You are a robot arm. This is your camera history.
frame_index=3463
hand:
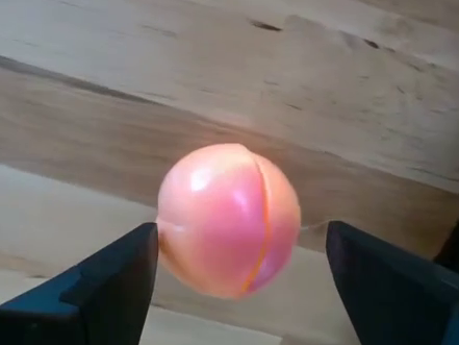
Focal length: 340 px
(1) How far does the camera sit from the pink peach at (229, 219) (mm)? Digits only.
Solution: 104
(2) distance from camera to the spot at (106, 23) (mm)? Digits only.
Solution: 122
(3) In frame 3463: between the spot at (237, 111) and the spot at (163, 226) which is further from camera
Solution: spot at (237, 111)
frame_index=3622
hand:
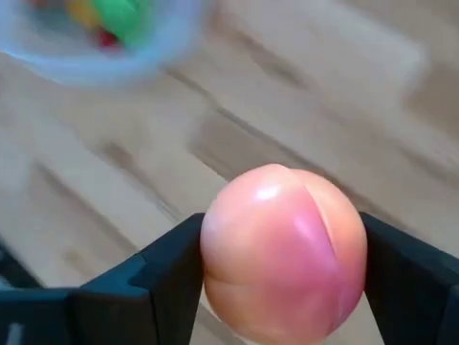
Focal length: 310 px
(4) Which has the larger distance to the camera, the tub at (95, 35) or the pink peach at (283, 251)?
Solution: tub
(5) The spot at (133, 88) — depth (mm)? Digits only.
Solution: 245
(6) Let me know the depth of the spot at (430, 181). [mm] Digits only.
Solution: 173
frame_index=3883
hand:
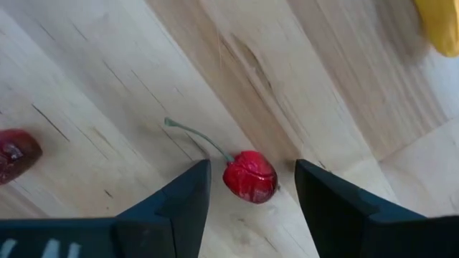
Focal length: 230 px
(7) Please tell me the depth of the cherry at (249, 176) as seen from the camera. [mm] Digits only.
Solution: 99
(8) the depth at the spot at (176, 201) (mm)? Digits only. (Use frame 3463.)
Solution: 109
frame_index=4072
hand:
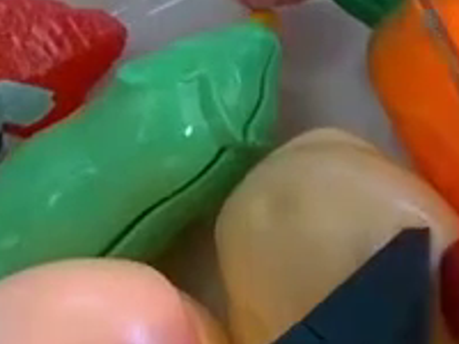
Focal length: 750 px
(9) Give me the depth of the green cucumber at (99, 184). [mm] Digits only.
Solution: 135
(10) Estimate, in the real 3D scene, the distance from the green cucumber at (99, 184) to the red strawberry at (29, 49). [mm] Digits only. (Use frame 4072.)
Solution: 39
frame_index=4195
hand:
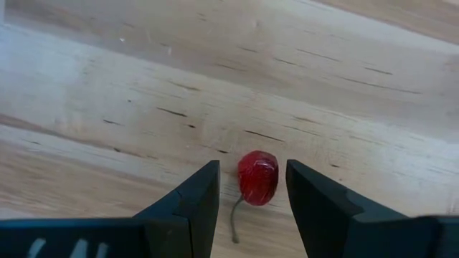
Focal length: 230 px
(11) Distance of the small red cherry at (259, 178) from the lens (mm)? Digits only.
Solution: 103
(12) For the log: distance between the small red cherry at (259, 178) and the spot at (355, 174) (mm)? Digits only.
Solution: 61
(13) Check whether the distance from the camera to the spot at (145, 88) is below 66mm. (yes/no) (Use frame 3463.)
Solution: no
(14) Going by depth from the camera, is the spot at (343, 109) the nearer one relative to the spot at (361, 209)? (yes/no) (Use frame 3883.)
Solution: no
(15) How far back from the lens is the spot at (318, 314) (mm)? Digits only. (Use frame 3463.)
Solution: 172
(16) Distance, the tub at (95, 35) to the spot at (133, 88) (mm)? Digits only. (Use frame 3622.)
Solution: 56
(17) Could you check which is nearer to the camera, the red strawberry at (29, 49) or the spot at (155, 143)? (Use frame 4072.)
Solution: spot at (155, 143)
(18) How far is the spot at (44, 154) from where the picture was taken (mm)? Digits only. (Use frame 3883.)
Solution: 105
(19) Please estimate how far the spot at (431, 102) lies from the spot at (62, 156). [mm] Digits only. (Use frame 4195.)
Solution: 193
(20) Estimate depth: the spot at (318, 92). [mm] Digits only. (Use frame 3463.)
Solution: 132
